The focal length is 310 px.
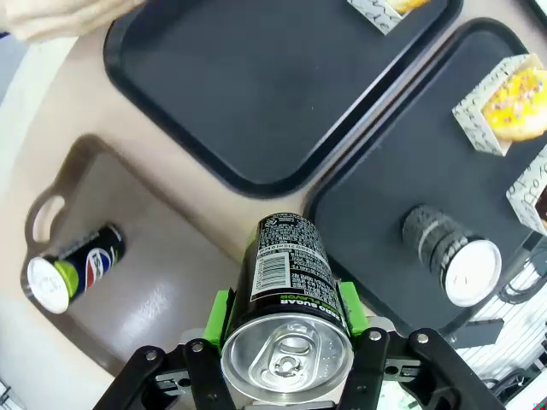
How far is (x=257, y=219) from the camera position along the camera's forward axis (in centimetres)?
31.3

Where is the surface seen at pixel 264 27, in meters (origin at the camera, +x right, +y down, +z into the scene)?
(-0.008, -0.171, 0.258)

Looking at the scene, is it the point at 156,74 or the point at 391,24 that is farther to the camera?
the point at 156,74

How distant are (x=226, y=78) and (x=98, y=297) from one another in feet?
1.029

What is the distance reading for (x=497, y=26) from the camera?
0.231 m

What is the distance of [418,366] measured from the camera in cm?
8.9

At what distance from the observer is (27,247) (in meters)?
0.317

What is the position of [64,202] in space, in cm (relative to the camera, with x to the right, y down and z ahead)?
(-25.4, -0.8, 31.8)

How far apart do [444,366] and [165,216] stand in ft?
0.960

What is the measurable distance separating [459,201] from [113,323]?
45.5 centimetres

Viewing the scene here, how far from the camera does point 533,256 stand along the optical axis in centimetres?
45.2

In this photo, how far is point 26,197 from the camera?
1.063 ft

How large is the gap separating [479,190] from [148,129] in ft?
1.184

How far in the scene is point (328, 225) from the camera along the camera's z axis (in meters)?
0.309

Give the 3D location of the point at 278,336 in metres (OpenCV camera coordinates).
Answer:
(0.002, 0.046, 0.105)

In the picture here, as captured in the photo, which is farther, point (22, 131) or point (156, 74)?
point (22, 131)

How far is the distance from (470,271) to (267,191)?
0.639 feet

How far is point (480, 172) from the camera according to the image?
0.930 ft

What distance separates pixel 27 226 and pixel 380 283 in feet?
1.420

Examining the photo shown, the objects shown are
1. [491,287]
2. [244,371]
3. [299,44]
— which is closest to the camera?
[244,371]

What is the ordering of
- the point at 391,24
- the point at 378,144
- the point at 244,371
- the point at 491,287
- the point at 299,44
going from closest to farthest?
the point at 244,371 → the point at 491,287 → the point at 391,24 → the point at 299,44 → the point at 378,144

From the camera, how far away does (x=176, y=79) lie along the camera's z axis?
276 millimetres

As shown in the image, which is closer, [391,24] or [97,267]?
[391,24]
